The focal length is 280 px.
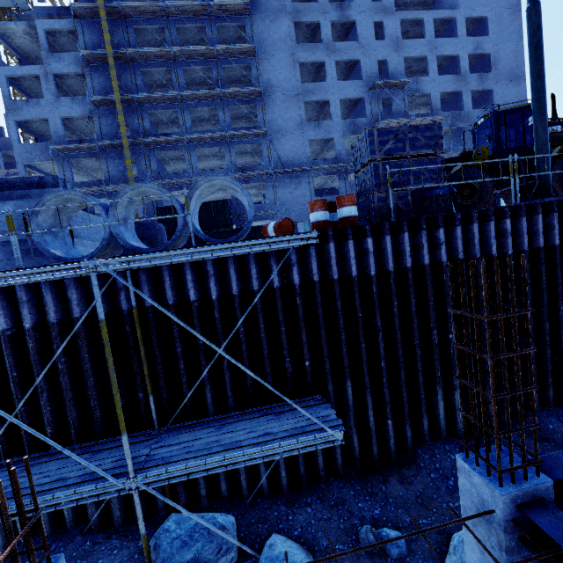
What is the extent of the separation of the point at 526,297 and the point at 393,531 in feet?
19.6

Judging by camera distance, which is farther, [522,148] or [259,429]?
[522,148]

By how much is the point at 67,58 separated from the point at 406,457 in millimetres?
40073

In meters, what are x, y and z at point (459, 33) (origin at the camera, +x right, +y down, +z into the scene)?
(20.31, -28.23, 32.09)

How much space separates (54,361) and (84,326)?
1.07 meters

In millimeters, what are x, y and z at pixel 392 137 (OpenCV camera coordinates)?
(3156, -4080, 7984)

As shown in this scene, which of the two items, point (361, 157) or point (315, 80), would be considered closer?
point (361, 157)

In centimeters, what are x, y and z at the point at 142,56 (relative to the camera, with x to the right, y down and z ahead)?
(-1337, -2155, 2698)

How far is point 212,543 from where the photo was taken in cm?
531

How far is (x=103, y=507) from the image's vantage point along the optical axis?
6703 millimetres

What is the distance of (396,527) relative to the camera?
243 inches

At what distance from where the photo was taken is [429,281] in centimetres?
741

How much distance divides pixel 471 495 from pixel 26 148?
38.5 m

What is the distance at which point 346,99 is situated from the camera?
105ft

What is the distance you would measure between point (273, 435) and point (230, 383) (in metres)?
1.64

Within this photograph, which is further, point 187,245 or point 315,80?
point 315,80

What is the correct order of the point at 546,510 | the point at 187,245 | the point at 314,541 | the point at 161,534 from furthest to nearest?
the point at 187,245, the point at 314,541, the point at 161,534, the point at 546,510

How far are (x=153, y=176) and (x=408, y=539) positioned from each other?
31.8m

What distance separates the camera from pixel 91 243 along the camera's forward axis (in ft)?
37.9

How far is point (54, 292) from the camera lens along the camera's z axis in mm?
6223

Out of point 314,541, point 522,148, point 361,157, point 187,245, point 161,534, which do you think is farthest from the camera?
point 187,245

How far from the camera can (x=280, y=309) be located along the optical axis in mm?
6898

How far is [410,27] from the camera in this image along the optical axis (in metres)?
33.2
